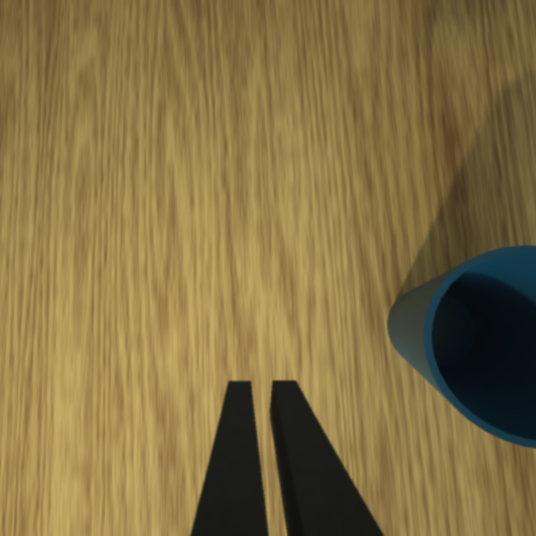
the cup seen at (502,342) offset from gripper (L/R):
5.8 in right
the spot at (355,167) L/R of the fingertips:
right
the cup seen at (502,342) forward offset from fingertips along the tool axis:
3.1 in
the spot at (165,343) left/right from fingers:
2.1 in left
